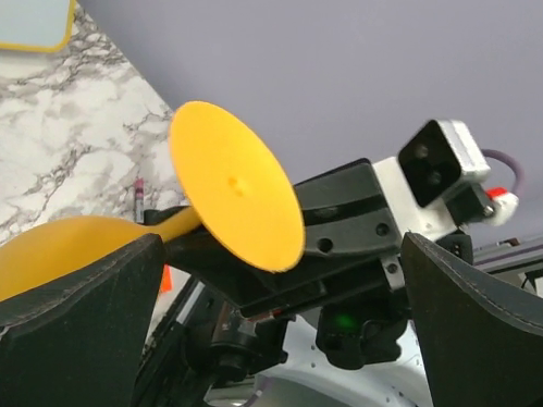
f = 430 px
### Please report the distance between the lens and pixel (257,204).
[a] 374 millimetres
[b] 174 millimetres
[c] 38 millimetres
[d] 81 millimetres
b

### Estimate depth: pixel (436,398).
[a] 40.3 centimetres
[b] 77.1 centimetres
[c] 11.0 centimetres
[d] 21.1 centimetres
c

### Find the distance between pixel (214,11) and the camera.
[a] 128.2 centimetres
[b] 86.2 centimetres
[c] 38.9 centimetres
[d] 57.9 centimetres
d

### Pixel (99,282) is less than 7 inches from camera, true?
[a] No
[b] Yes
b

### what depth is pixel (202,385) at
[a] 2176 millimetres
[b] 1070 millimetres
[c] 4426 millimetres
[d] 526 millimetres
d

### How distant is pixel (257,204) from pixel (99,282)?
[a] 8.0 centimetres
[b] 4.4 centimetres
a

